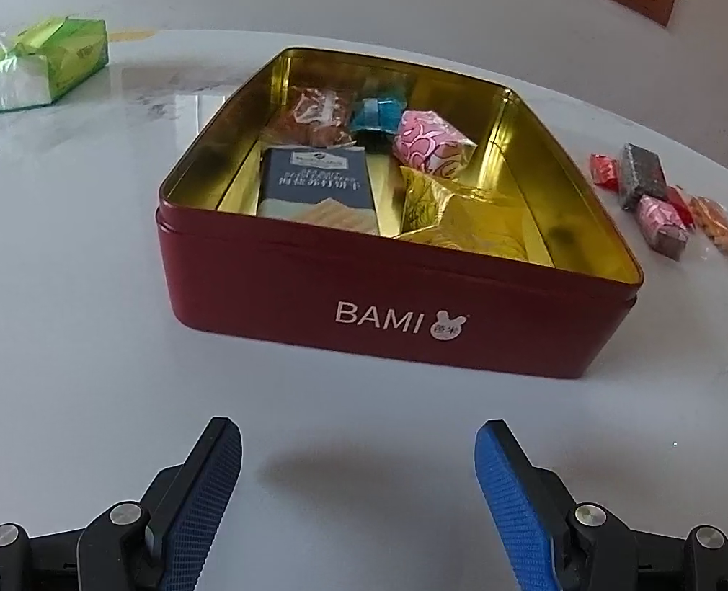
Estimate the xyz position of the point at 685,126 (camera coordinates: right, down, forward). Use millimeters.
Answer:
(1061, -565, 1102)

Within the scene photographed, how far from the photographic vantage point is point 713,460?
147 mm

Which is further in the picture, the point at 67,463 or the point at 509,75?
the point at 509,75

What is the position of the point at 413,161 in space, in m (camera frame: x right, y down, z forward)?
(0.030, -0.081, 0.259)

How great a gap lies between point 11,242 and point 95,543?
0.619ft

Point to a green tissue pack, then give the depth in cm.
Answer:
[41, 63], 27.5 cm

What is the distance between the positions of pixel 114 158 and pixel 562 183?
267 millimetres

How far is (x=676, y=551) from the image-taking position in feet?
0.200

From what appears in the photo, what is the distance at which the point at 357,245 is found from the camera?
5.06 inches

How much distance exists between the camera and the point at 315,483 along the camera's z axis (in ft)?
0.406

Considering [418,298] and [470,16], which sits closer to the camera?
[418,298]

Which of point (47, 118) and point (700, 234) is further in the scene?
point (700, 234)

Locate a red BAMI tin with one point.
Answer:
(398,320)

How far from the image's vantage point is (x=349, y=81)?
0.308 metres

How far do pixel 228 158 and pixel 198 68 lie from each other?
0.885ft

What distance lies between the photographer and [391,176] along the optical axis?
0.265m

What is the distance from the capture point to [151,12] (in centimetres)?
92.4

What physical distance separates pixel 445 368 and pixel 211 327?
8.8 cm

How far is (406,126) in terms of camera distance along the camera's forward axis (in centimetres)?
26.2
